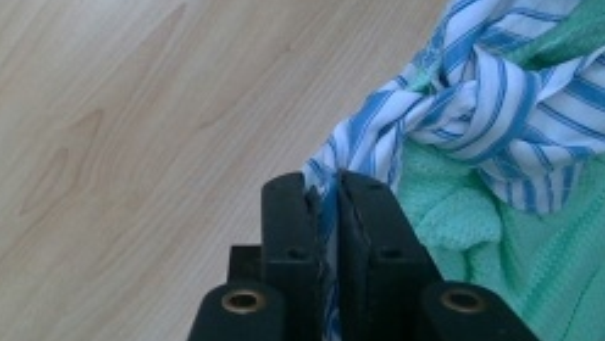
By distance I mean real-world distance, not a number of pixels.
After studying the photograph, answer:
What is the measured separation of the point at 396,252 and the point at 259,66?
19.3 cm

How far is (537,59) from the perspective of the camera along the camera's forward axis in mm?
115

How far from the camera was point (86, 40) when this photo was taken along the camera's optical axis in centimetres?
26.9

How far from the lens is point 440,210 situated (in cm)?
12.7

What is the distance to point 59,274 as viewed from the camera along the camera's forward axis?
0.220 metres

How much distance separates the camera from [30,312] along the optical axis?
0.701ft

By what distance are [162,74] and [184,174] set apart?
0.184 ft

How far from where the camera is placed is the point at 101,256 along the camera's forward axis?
222 mm

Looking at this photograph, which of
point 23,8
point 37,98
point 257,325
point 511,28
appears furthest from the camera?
point 23,8

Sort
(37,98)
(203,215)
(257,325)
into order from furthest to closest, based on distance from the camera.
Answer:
1. (37,98)
2. (203,215)
3. (257,325)

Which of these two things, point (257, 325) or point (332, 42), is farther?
point (332, 42)

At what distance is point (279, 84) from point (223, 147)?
4.1cm

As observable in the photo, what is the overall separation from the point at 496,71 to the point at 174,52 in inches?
7.69

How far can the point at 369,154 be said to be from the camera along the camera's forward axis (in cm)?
9.6

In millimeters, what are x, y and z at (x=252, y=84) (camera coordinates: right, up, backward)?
(-24, 41, -253)

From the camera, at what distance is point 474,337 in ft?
0.207

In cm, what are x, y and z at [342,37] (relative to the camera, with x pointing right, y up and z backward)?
(1.9, 6.4, -26.1)

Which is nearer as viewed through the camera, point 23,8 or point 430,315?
point 430,315

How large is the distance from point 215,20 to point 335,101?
77 millimetres

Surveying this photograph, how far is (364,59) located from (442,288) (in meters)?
0.195

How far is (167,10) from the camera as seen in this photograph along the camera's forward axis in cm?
27.3

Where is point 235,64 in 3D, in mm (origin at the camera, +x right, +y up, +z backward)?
(-33, 51, -258)
